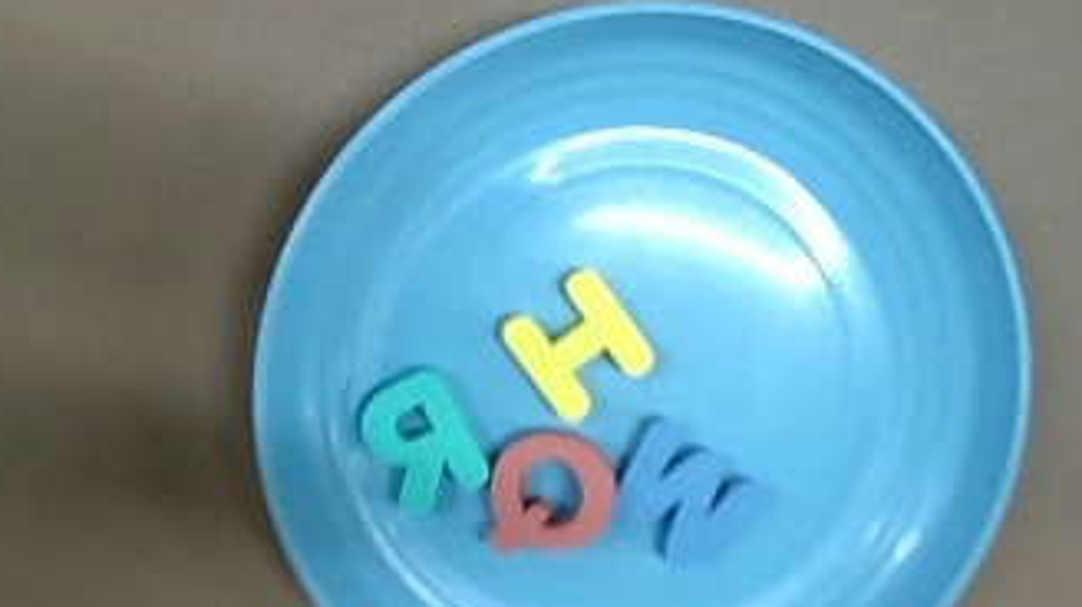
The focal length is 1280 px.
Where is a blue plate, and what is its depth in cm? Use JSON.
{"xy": [691, 186], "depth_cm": 32.9}
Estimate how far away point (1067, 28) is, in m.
0.336
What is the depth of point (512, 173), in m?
0.322
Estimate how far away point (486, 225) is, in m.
0.324
